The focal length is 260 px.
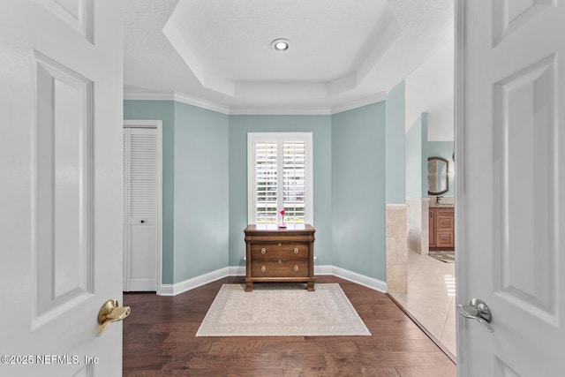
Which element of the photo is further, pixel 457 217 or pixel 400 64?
pixel 400 64

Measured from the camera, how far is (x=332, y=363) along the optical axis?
2.04m

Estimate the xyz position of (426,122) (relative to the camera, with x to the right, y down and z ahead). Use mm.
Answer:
(3006, -1379, 5484)

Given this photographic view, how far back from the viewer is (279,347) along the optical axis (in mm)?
2240

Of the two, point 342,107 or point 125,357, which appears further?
point 342,107

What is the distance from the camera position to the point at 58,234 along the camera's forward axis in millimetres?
619

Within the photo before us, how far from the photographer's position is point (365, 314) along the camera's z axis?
110 inches

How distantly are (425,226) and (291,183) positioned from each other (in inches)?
130

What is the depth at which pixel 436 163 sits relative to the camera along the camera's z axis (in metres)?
6.09

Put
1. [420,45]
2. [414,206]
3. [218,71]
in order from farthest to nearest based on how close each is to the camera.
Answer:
[414,206], [218,71], [420,45]

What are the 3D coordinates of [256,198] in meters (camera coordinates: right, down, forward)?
(-0.40, 0.15, 4.08)

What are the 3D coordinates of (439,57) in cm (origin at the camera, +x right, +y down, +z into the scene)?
(173, -145, 292)

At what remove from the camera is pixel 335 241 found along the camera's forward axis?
4051mm

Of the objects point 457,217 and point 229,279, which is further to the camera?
point 229,279

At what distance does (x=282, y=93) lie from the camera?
369 cm

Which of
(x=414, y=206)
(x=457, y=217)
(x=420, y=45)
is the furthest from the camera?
(x=414, y=206)

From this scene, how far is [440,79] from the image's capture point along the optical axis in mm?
3561

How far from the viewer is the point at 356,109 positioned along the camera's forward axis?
3.79m

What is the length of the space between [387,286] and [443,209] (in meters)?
3.31

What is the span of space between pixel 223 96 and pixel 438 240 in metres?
5.26

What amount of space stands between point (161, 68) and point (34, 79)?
2.60 m

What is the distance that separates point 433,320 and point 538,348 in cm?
248

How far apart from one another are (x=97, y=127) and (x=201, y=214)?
3.12 metres
